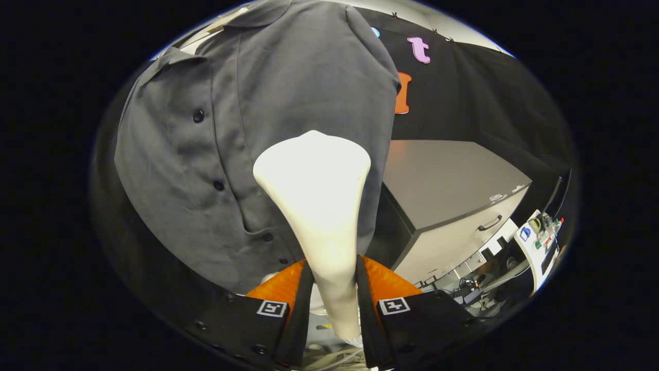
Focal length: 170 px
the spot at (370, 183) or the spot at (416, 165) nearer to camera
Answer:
The spot at (370, 183).
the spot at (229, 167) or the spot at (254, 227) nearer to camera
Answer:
The spot at (229, 167).
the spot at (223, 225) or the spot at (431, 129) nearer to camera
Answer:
The spot at (223, 225).
